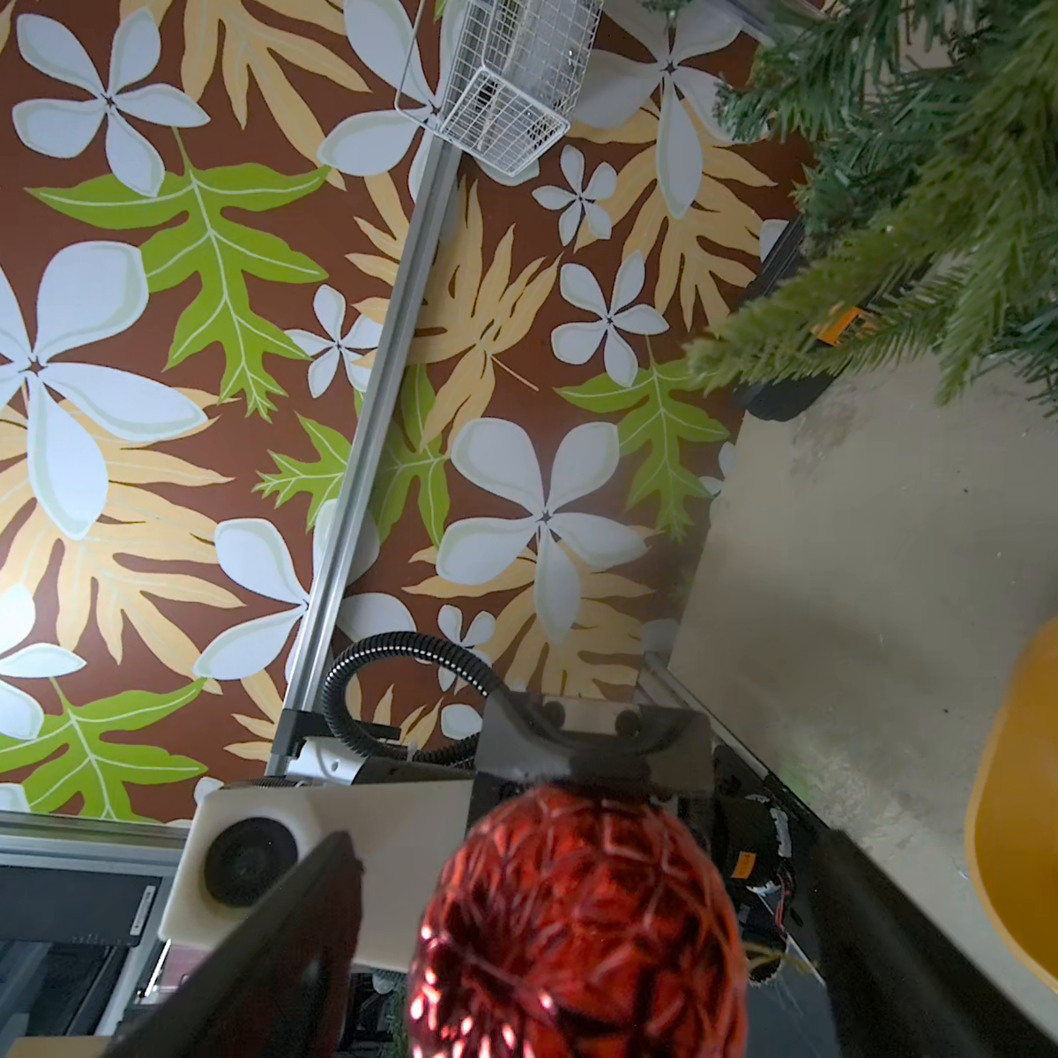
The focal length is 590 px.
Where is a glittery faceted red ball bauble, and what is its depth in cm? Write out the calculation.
Position in the image: (580, 945)
Opposite edges: (423, 922), (734, 922)
Size in pixels = 734 − 423 = 311 px
Real size ≈ 5.0 cm
Distance from the camera = focal length × real size / size in pixels = 590 × 5.0 / 311 = 9.5 cm
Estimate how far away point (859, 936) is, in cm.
7.9
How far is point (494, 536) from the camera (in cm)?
70.1
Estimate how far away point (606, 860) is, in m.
0.092
